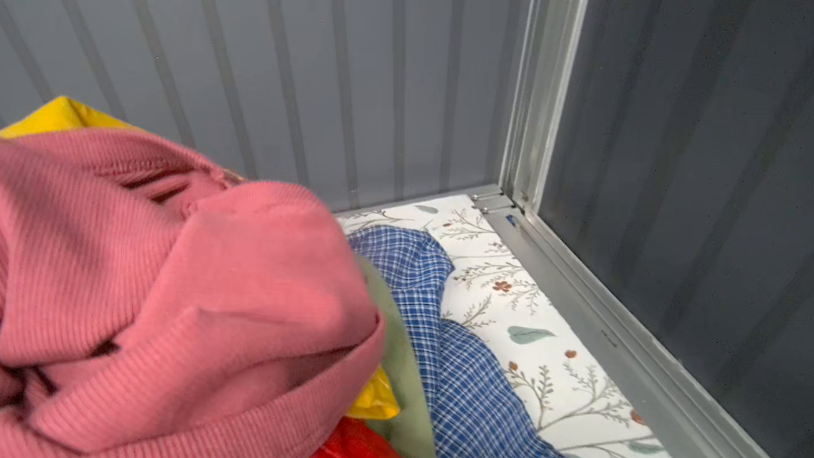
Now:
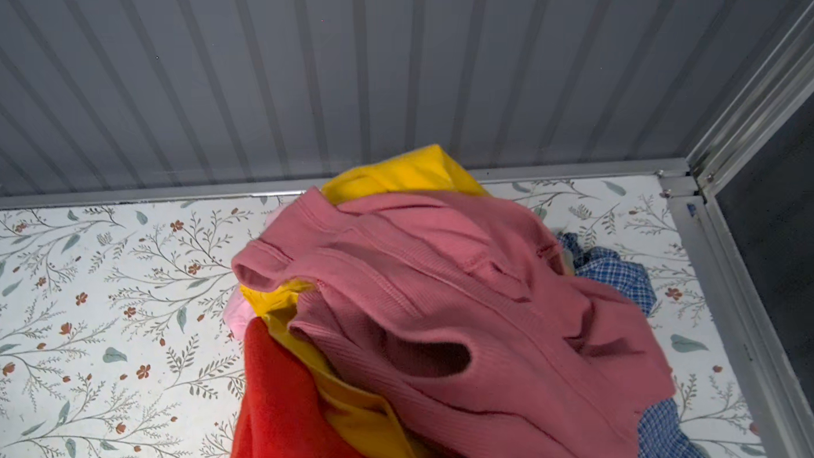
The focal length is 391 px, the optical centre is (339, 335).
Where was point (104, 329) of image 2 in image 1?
out of view
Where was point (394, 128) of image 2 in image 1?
hidden
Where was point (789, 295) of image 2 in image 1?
[629, 273]
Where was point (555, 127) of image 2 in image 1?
[354, 164]
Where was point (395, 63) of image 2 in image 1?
[152, 105]
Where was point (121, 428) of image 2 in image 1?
out of view
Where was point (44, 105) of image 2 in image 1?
out of view
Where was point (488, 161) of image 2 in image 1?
hidden
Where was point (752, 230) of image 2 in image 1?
[574, 227]
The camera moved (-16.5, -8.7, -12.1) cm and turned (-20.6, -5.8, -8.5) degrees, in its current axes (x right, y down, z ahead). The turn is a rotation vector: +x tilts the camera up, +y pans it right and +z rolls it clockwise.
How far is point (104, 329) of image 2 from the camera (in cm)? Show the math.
In image 1: out of view, so can't triangulate
Estimated depth ~ 46.8 cm
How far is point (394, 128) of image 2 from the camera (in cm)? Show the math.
In image 1: hidden, so can't triangulate
Estimated depth ~ 48.3 cm
